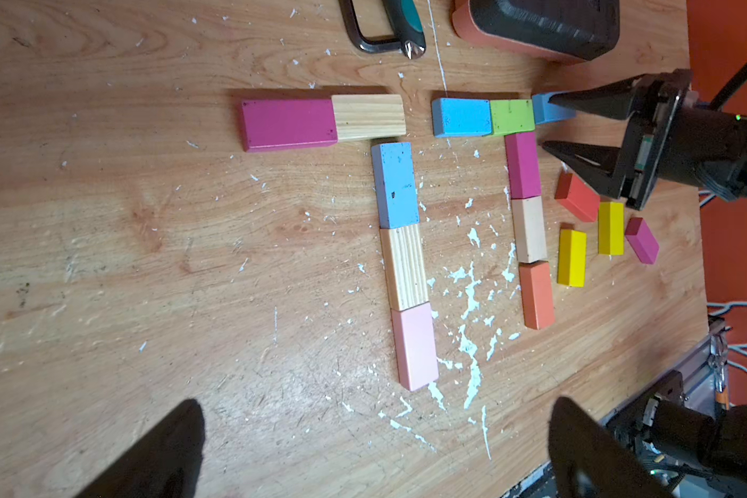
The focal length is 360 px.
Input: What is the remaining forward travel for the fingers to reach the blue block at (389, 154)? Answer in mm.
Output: About 197 mm.
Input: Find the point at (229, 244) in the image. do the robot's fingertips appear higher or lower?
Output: In the image, the robot's fingertips appear lower than the point at (229, 244).
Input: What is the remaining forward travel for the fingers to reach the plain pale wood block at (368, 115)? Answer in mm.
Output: About 201 mm.
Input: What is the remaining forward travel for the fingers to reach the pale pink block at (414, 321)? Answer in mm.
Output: About 153 mm.
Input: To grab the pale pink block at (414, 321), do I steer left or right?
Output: Right, judging by the image.
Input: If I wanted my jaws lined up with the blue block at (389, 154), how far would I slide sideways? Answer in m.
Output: 0.011 m right or so.
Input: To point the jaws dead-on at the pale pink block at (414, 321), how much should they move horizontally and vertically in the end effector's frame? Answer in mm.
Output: Shift 31 mm right and 109 mm down.
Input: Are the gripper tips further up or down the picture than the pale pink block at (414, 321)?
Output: The gripper tips are further down in the picture.
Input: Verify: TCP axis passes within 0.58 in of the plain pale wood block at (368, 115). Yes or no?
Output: No.
